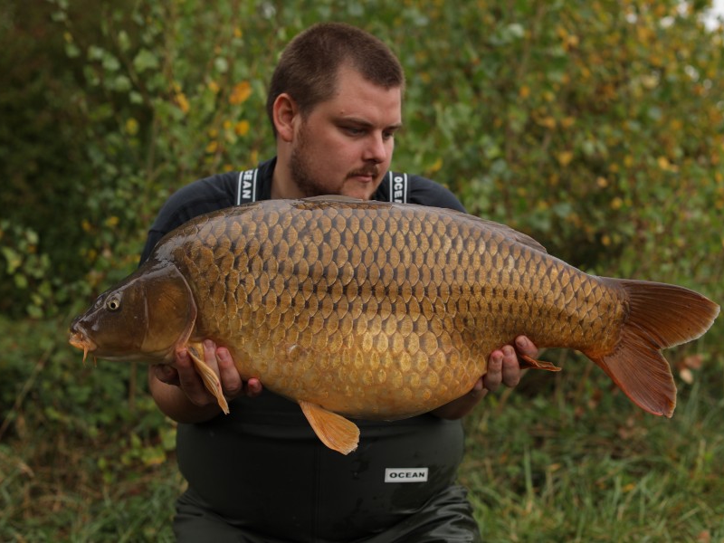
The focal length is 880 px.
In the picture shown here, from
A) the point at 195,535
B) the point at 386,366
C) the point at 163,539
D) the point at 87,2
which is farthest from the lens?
the point at 87,2

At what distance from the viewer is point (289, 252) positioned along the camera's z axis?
1.43 metres

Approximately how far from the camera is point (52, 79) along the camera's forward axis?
541 centimetres

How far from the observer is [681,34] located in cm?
408

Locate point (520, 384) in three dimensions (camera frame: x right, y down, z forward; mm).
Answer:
(651, 462, 3595)

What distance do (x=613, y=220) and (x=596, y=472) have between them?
1.18m

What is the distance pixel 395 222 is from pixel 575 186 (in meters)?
2.48

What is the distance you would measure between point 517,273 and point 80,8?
188 inches

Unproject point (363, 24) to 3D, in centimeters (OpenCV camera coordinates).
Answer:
(1, -96, 341)

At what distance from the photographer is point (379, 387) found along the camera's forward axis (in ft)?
4.68

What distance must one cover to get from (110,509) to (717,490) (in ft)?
6.16

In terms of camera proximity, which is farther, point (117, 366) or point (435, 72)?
point (435, 72)

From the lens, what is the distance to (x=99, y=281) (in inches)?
116

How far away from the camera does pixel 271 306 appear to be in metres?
1.42

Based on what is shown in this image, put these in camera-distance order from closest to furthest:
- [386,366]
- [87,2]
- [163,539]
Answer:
1. [386,366]
2. [163,539]
3. [87,2]

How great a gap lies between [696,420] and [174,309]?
2.44 meters

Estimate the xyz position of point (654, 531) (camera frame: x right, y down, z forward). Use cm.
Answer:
(81, 72, 243)

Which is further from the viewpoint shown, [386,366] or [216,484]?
[216,484]

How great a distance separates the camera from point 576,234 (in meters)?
3.82

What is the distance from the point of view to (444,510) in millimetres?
1824

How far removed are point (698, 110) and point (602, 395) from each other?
1.32 metres

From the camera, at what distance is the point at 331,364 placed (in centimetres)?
141

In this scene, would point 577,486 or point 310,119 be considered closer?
point 310,119
